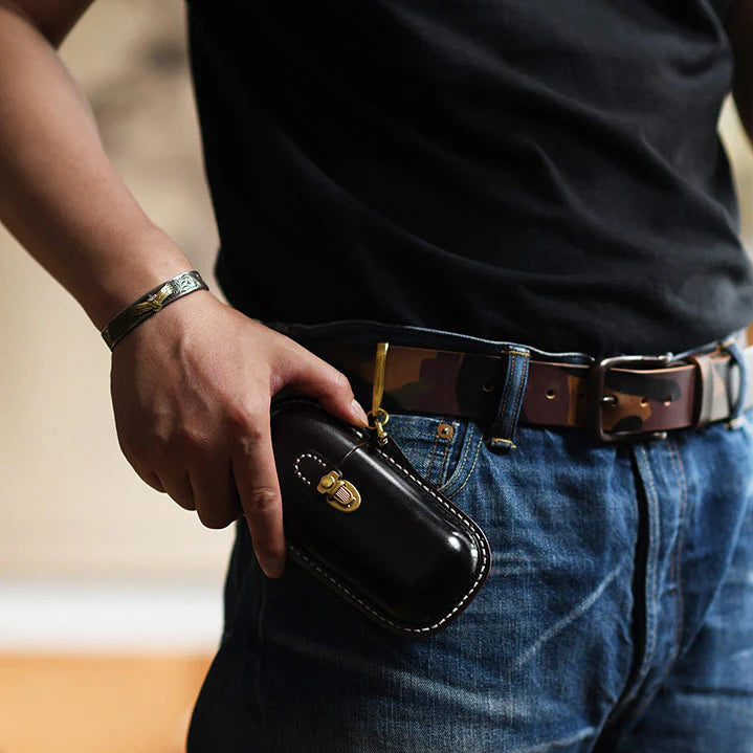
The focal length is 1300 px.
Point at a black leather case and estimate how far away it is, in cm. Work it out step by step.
Location: (380, 527)
Edge pixels: (271, 405), (460, 613)
Size in the image = √((460 − 271)² + (613 − 405)²) = 281 px
True size ≈ 14.8 cm
Depth = focal length × true size / size in the image = 1300 × 14.8 / 281 = 68.5 cm
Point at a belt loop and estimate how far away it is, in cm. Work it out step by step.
Location: (510, 399)
Edge pixels: (499, 452), (521, 347)
Size in the image = √((521 − 499)² + (452 − 347)²) = 107 px
True size ≈ 5.8 cm
Depth = focal length × true size / size in the image = 1300 × 5.8 / 107 = 70.5 cm
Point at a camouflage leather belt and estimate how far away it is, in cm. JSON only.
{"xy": [567, 388], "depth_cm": 72.1}
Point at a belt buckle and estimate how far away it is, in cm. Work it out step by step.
Location: (612, 400)
Edge pixels: (600, 441), (633, 355)
Size in the image = √((633 − 600)² + (441 − 355)²) = 92 px
True size ≈ 5.1 cm
Depth = focal length × true size / size in the image = 1300 × 5.1 / 92 = 72.1 cm
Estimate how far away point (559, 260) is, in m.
0.730
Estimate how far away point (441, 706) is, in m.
0.680
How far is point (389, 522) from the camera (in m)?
0.685
